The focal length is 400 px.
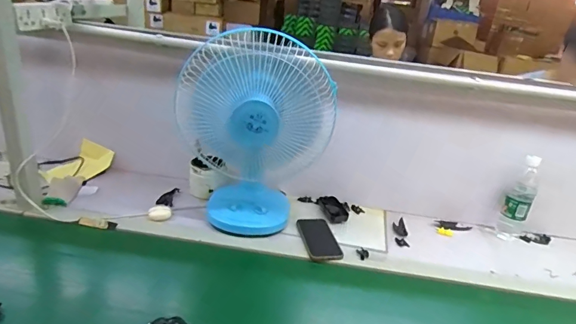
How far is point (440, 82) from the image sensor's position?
0.973 metres

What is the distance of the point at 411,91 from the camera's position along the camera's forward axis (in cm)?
99.4

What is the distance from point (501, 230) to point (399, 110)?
0.429 metres

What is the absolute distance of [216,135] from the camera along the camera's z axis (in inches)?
34.99

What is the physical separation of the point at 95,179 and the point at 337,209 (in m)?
0.668

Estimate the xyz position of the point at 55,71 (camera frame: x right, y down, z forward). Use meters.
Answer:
(-0.538, -0.210, 0.952)

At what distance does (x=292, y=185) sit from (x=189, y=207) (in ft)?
0.941

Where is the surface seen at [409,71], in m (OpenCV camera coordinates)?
(0.294, -0.217, 0.965)

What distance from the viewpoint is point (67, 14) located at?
0.989 meters

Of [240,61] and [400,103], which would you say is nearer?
[240,61]

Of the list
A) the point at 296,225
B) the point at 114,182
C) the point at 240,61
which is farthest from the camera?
the point at 114,182

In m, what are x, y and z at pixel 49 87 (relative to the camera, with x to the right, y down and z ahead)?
(-0.545, -0.171, 0.942)

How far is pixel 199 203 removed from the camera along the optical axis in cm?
103.8

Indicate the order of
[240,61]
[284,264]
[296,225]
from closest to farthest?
[240,61] → [284,264] → [296,225]

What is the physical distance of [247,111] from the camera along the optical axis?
30.77 inches

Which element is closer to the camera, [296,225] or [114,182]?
[296,225]

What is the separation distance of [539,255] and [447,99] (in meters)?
0.452

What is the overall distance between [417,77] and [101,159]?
894 millimetres

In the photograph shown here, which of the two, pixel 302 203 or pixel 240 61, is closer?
pixel 240 61

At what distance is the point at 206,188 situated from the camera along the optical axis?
3.477 feet

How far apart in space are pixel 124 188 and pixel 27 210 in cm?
22.0

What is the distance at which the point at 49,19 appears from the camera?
3.053 ft

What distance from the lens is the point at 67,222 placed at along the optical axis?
94.0cm
